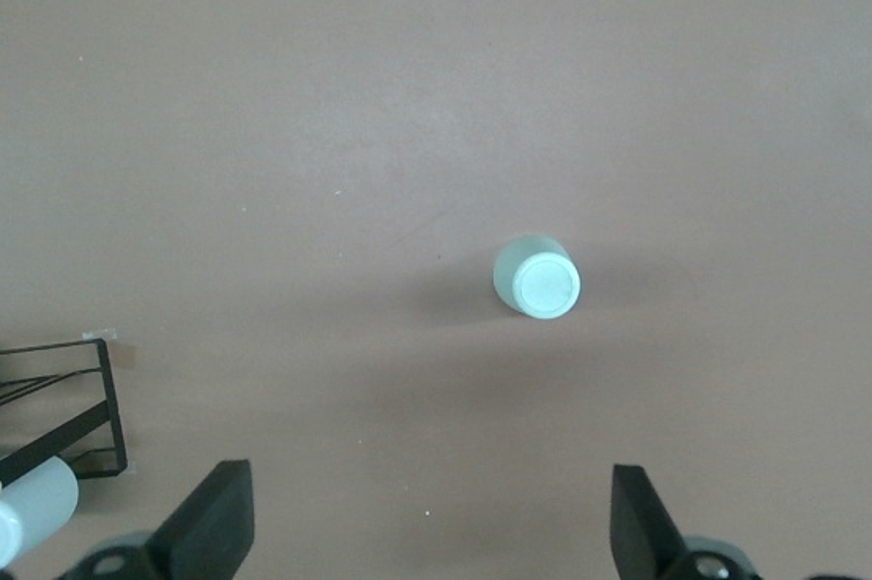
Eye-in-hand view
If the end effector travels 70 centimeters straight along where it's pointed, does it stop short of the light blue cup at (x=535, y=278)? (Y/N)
N
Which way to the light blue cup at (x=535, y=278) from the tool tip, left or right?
right
